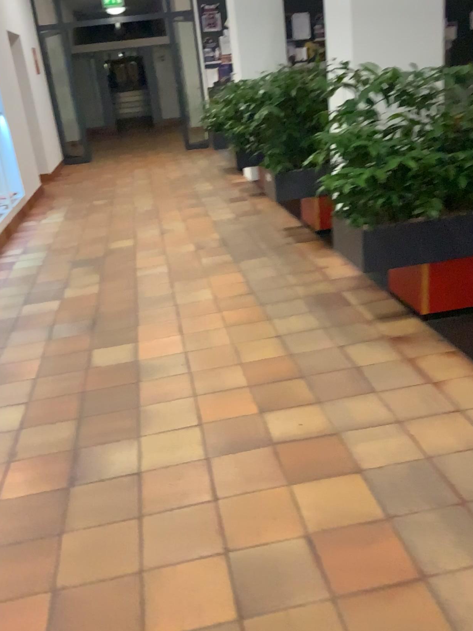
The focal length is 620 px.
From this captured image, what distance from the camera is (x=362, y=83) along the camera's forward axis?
10.6 feet

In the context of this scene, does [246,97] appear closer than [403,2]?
No

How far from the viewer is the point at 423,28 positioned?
3.59m

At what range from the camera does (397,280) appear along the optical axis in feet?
11.2

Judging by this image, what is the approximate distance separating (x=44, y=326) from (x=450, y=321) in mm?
2345

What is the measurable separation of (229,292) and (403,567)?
8.05ft

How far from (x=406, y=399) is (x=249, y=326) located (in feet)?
3.63

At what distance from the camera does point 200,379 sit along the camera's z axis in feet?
9.38

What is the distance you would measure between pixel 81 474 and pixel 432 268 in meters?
1.96

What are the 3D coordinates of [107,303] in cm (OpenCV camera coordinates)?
(-83, -8, 401)

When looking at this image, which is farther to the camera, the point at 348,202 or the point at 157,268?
the point at 157,268

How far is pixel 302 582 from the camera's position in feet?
5.52

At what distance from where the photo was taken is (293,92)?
4.67 m

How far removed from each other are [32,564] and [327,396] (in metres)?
1.29

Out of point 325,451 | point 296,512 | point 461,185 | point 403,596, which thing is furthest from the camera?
point 461,185

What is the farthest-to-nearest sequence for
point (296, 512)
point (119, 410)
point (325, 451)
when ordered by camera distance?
point (119, 410), point (325, 451), point (296, 512)

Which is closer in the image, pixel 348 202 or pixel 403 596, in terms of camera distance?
pixel 403 596

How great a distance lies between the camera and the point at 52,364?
127 inches

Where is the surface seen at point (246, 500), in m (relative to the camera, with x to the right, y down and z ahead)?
(0.03, 0.61, 2.03)

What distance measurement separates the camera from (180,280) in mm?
4261

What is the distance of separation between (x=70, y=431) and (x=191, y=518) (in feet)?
2.72

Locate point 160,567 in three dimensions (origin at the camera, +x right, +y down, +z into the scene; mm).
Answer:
(-222, 732, 1801)

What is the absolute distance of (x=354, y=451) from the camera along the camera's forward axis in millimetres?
2209
